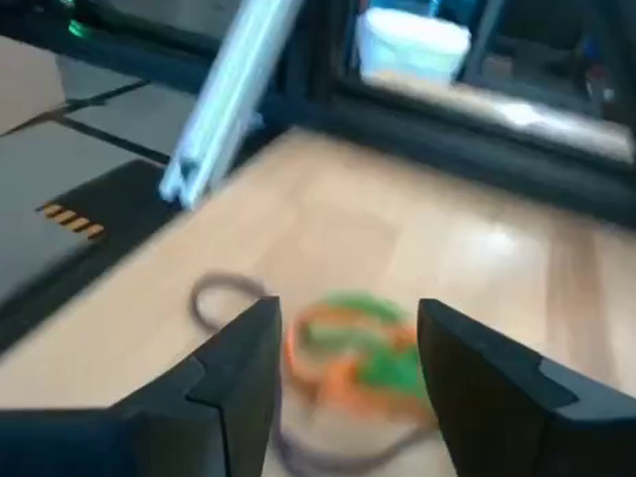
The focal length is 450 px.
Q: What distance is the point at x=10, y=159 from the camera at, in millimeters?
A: roughly 1661 millimeters
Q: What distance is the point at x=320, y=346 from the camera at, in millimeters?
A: roughly 155 millimeters
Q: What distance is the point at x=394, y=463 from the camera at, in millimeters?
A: roughly 126 millimeters
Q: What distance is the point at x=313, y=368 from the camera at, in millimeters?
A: roughly 146 millimeters
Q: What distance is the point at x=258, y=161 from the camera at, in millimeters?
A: roughly 259 millimeters
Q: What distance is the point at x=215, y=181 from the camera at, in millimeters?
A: roughly 217 millimeters
